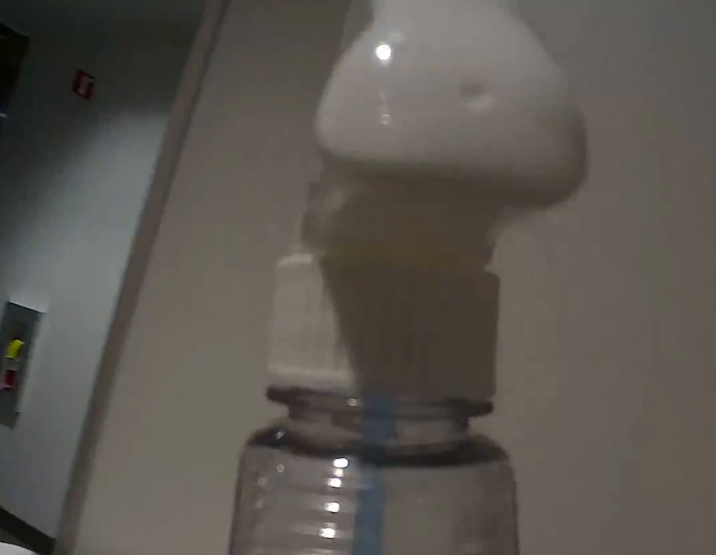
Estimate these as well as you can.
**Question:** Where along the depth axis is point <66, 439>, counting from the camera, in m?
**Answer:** 2.976

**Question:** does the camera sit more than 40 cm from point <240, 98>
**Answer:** Yes

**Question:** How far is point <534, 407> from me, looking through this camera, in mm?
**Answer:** 359

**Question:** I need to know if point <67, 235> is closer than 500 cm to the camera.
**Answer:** Yes

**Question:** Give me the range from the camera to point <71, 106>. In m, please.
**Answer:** 3.440

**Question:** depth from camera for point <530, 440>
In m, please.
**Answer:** 0.356

